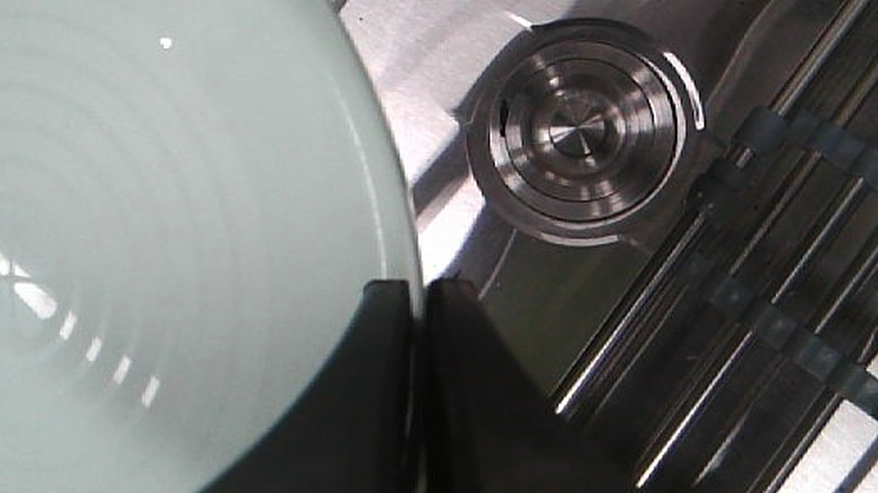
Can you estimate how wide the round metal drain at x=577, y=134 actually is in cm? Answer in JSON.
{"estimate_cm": 13.1}
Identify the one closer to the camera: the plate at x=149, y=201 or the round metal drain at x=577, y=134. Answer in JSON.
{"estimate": "plate"}
